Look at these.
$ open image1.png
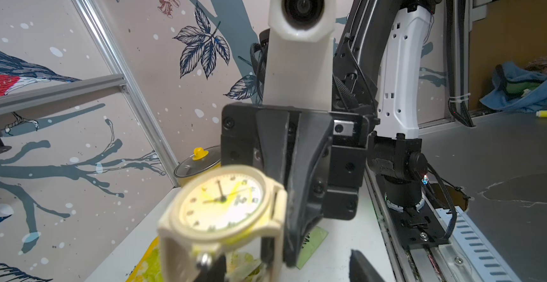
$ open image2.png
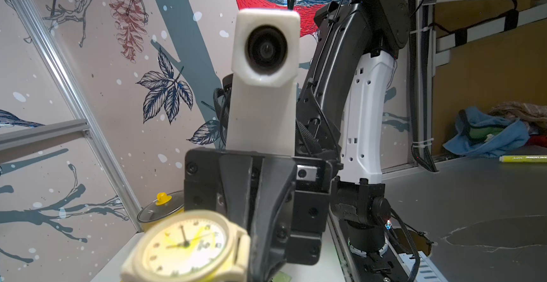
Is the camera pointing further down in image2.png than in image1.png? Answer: No
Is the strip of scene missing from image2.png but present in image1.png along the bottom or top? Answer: Bottom
